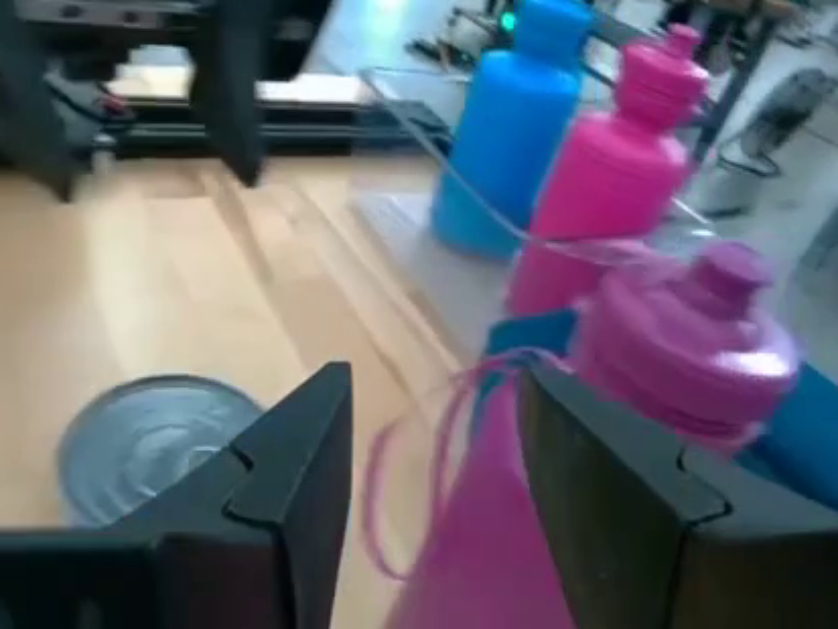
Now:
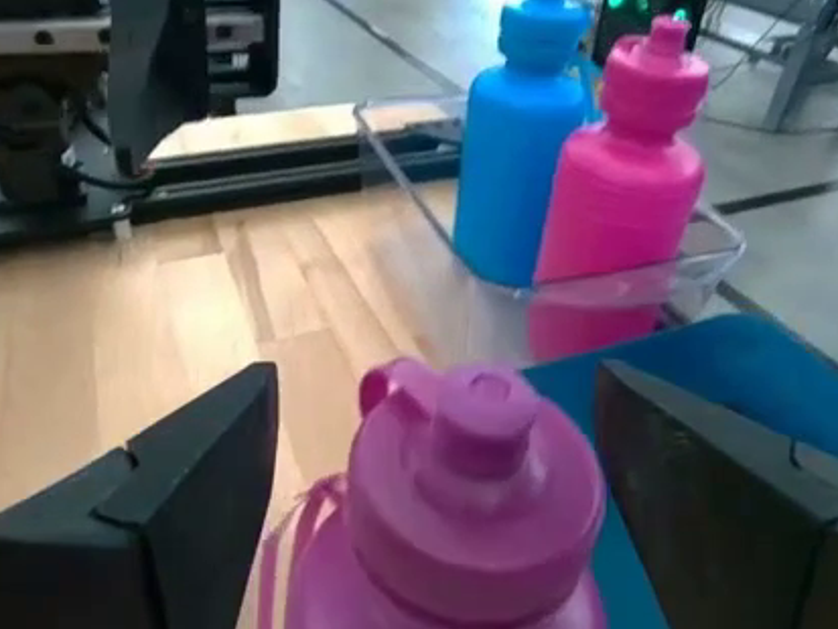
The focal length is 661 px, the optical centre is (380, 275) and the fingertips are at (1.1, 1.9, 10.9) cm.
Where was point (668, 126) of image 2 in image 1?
[671, 118]
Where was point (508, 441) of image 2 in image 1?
[749, 286]
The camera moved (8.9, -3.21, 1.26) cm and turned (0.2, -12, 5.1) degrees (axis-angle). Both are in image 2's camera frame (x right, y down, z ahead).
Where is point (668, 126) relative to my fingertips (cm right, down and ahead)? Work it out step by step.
Same point in image 1: (671, 118)
Lens distortion: small
Corrected for the turn = (671, 118) rotated by (-0.2, 12, -5.1) degrees = (837, 66)
Shift in x = 837 - 668 = 169 px
Pixels from centre = 837 - 380 = 457 px
Depth = (focal length * move right - pixels from centre * move ahead) / shift = (661 * 8.9 - 457 * 1.26) / 169 = (5882.9 - 575.82) / 169 = 5307.08 / 169 = 31.4 cm
Right of the camera = (x - centre x) * depth / focal length = (668 - 380) * 31.4 / 661 = 13.7 cm
Down from the camera = (y - centre y) * depth / focal length = (126 - 275) * 31.4 / 661 = -7.1 cm
From the fingertips = (right, down, depth) - fingertips = (13.7, -7.1, 31.4) - (1.1, 1.9, 10.9) = (12.6, -9.0, 20.5) cm
Between the fingers? no
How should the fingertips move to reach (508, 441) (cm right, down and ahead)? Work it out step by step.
Same point in image 1: (749, 286)
Lens distortion: small
Corrected for the turn = (749, 286) rotated by (-0.2, 12, -5.1) degrees = (957, 245)
Shift in x = 957 - 508 = 449 px
Pixels from centre = 957 - 380 = 577 px
Depth = (focal length * move right - pixels from centre * move ahead) / shift = (661 * 8.9 - 577 * 1.26) / 449 = (5882.9 - 727.02) / 449 = 5155.88 / 449 = 11.5 cm
Right of the camera = (x - centre x) * depth / focal length = (508 - 380) * 11.5 / 661 = 2.2 cm
Down from the camera = (y - centre y) * depth / focal length = (441 - 275) * 11.5 / 661 = 2.9 cm
From the fingertips = (right, down, depth) - fingertips = (2.2, 2.9, 11.5) - (1.1, 1.9, 10.9) = (1.1, 1.0, 0.6) cm
Between the fingers? maybe
